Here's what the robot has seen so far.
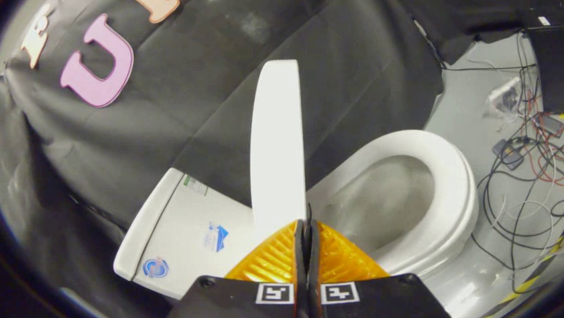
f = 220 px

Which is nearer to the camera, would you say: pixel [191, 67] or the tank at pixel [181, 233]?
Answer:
The tank at pixel [181, 233]
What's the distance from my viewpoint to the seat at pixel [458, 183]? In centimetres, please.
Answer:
22.2 cm
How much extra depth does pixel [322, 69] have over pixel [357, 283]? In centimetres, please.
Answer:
60.5 cm
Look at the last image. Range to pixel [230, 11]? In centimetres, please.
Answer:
53.8 cm
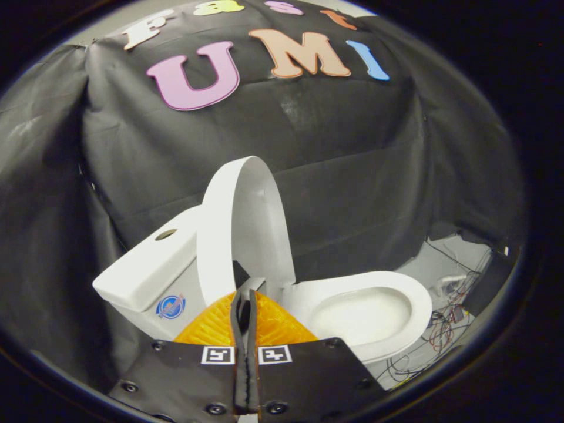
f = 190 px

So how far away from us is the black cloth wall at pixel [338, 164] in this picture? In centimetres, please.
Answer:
67.2 cm
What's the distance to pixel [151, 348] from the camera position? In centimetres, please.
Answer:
4.6 cm
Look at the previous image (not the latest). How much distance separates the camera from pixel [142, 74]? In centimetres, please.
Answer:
53.9 cm
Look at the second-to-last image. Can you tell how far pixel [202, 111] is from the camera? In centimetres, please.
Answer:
63.0 cm
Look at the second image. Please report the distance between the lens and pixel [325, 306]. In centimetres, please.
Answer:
43.8 cm
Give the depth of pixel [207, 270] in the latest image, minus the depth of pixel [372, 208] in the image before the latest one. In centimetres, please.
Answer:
-31.5 cm
